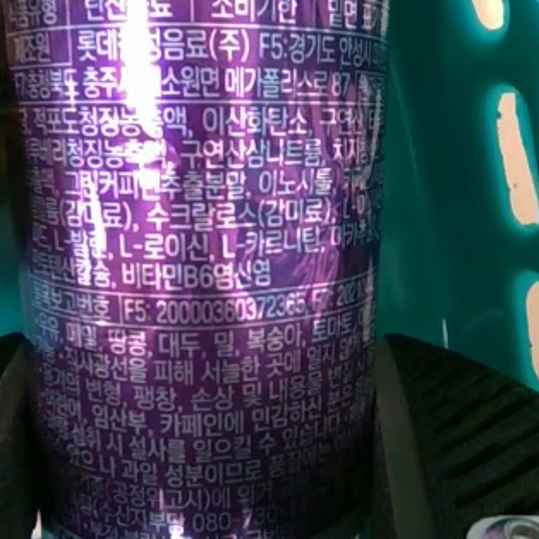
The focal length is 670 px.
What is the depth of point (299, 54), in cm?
8.4
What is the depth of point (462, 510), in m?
0.080
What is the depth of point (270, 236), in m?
0.088
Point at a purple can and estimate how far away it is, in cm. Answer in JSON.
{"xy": [199, 201], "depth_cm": 8.5}
